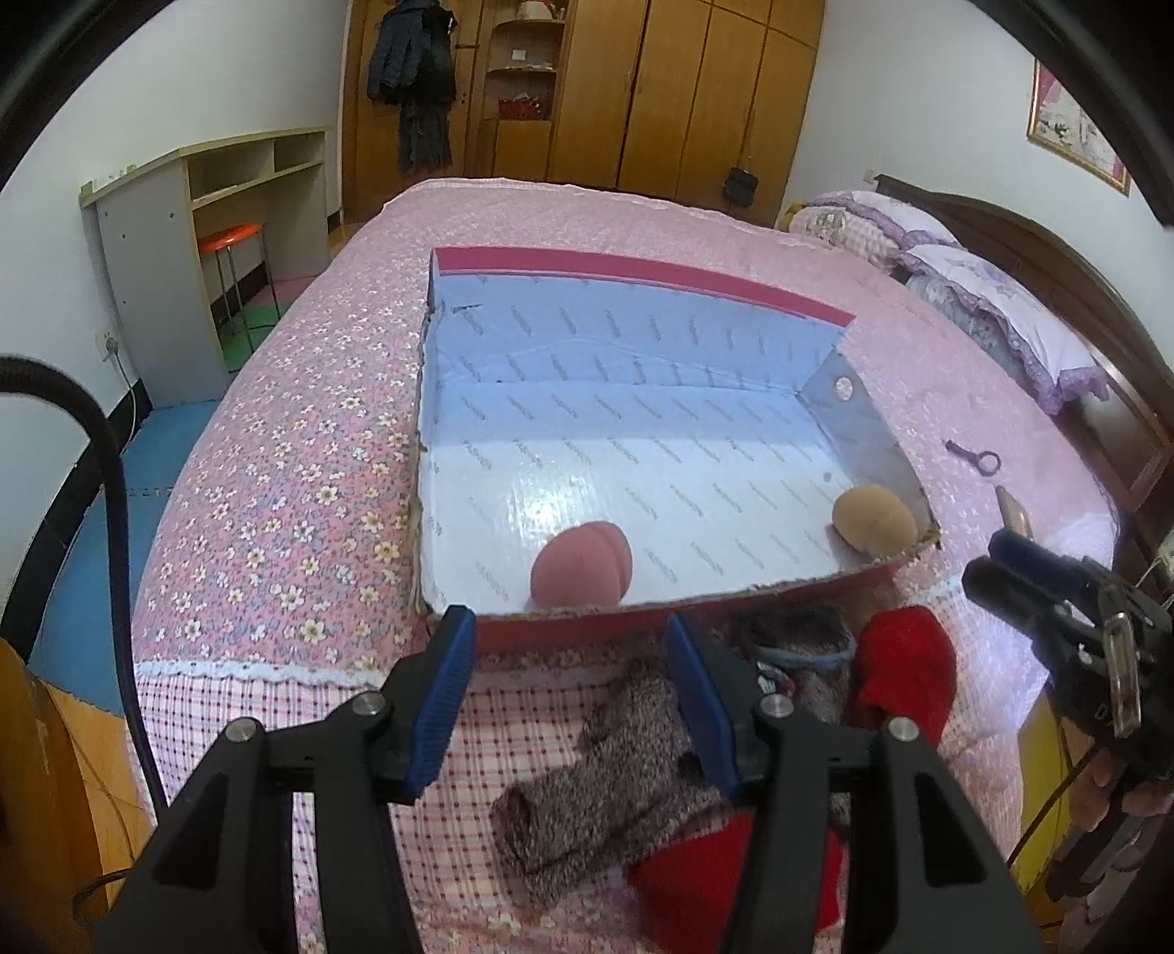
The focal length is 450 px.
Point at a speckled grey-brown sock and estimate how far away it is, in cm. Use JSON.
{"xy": [588, 800], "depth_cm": 12.1}
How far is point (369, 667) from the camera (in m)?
0.162
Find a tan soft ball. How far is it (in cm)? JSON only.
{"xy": [875, 519], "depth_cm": 21.1}
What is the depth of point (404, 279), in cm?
40.6
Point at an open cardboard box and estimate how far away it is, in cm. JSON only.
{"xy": [646, 434], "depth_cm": 25.8}
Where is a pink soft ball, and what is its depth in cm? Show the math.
Pixel: (582, 566)
Edge pixels: (530, 568), (632, 562)
Size in pixels = √((632 - 530)² + (568 - 562)²) = 102 px
Physical size ≈ 3.9 cm
Depth = focal length × physical size / size in pixels = 450 × 3.9 / 102 = 17.2 cm
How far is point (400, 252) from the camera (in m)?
0.475
